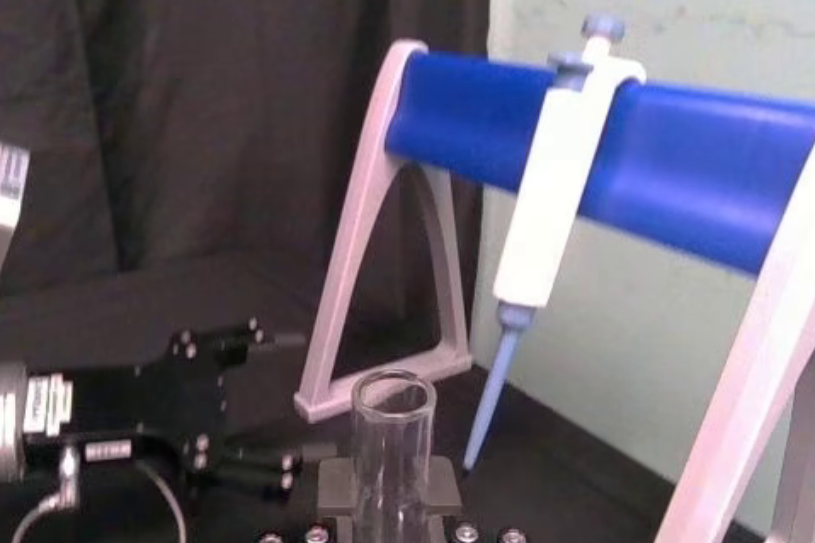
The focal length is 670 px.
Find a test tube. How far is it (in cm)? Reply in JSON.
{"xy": [393, 400], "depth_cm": 14.5}
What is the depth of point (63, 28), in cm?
63.1
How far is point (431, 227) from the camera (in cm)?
52.5
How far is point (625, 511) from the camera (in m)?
0.434
